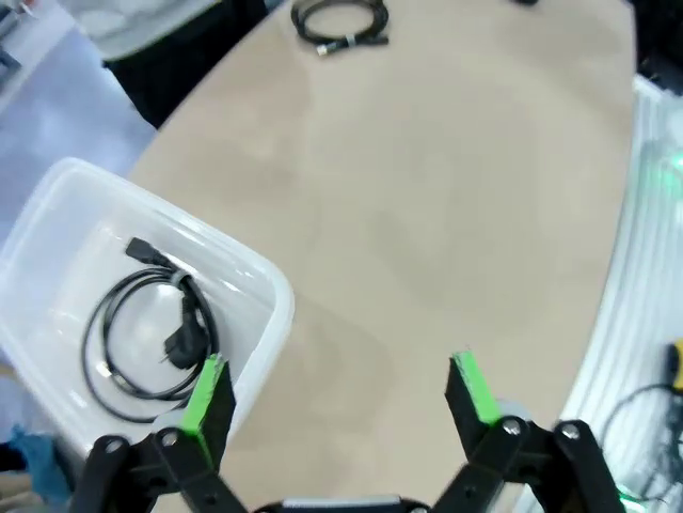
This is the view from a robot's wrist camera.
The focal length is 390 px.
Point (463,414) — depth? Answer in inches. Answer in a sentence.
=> Point (463,414) appears at a camera distance of 4.5 inches.
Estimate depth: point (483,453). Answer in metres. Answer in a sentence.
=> In this image, the depth of point (483,453) is roughly 0.084 metres.
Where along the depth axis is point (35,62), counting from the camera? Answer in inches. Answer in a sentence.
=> The camera is separated from point (35,62) by 82.4 inches.
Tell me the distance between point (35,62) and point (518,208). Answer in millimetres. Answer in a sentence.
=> The 3D distance between point (35,62) and point (518,208) comes to 3522 millimetres.
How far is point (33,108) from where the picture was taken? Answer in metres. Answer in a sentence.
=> Seen from the camera, point (33,108) lies at a depth of 1.876 metres.
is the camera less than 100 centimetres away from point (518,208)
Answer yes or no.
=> yes
